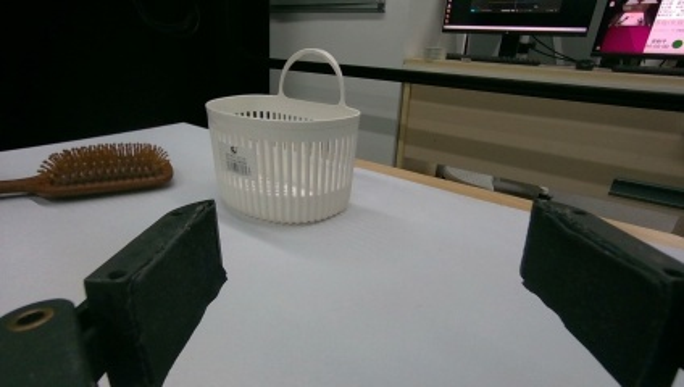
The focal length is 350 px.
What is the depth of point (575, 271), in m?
0.077
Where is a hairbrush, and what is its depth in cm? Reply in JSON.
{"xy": [100, 171], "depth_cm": 37.8}
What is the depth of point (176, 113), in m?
1.547
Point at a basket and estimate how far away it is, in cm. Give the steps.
Pixel: (283, 158)
Opposite edges: (213, 149), (357, 128)
Size in the image = √((357 - 213)² + (149 - 128)²) = 146 px
Real size ≈ 13.8 cm
Depth = focal length · real size / size in the image = 350 · 13.8 / 146 = 33.1 cm
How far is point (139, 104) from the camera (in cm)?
142.2
